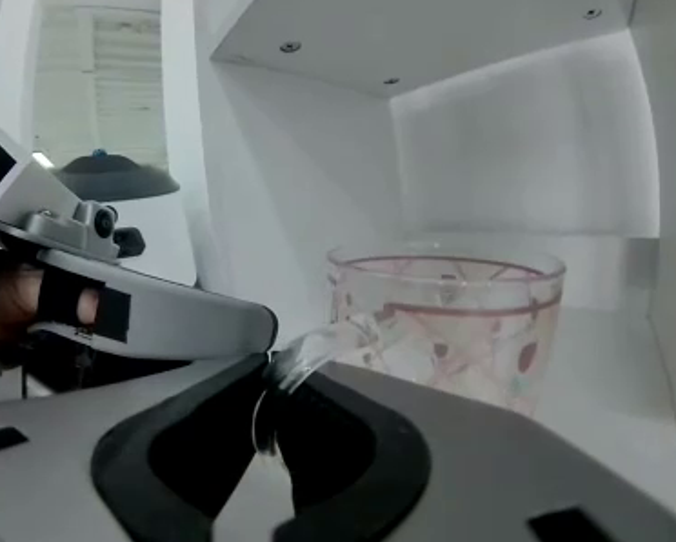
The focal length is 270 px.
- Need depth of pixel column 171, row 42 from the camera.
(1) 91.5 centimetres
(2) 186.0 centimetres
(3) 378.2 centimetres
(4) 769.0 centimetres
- 1
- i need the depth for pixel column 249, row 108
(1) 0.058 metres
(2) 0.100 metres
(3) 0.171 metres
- 3
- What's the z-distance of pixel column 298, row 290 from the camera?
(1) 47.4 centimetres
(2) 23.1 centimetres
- 2
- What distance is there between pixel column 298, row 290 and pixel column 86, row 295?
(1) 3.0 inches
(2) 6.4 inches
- 2
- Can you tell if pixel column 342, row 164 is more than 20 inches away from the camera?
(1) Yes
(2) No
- 2
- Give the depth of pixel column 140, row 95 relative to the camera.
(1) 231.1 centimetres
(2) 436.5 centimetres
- 1
